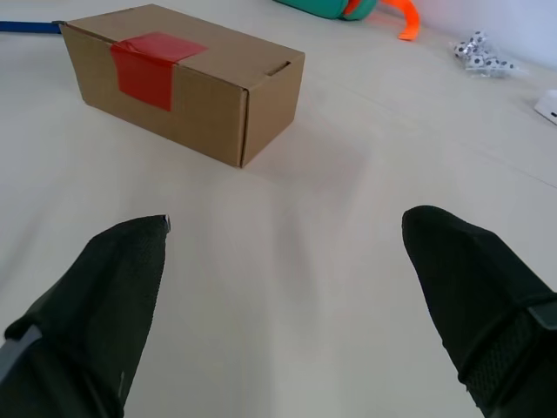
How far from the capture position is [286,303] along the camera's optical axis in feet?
0.600

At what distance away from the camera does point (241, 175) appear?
0.847 feet

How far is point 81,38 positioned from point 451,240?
275 millimetres

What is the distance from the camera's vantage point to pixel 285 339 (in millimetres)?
169

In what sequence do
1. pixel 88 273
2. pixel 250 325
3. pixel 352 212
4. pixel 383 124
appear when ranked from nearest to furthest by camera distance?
1. pixel 88 273
2. pixel 250 325
3. pixel 352 212
4. pixel 383 124

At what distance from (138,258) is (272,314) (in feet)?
0.370

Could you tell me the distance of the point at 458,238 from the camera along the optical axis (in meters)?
0.074

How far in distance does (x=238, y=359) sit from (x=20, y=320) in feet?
0.376

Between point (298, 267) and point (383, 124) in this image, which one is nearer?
point (298, 267)

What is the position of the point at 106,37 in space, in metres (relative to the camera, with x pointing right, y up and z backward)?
(-0.117, 0.119, -0.239)

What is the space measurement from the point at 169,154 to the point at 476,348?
0.788ft

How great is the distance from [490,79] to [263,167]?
435mm

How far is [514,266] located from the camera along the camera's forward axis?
0.213 feet

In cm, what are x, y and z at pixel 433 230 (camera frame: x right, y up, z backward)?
(3.9, -0.6, -8.3)

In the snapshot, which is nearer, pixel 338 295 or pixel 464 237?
pixel 464 237

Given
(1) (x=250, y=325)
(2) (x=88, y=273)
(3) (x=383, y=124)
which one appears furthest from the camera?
(3) (x=383, y=124)

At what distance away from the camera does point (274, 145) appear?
0.960 feet

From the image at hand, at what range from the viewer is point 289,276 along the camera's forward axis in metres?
0.196

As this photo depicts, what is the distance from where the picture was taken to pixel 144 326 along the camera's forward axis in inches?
3.13

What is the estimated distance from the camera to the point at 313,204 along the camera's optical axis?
0.246m

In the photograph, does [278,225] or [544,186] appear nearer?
[278,225]

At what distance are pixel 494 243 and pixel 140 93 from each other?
248 mm

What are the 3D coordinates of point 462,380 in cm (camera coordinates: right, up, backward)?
(4.1, -3.7, -7.2)
